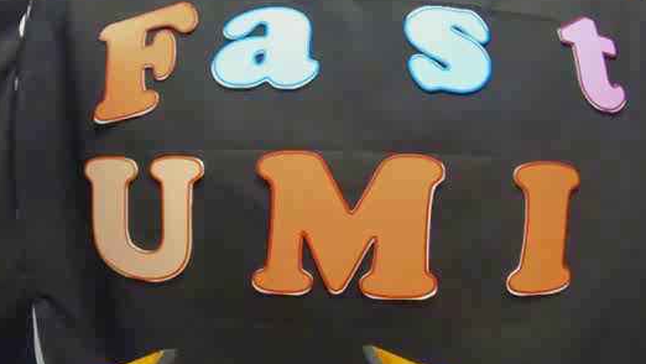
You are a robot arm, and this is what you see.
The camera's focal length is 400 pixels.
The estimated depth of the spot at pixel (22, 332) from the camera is 81 centimetres.
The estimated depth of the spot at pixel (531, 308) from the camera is 65 centimetres.
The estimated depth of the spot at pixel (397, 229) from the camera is 70 centimetres.
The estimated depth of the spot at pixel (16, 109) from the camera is 89 centimetres.
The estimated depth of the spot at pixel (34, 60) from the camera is 91 centimetres.
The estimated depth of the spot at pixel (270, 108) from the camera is 80 centimetres.
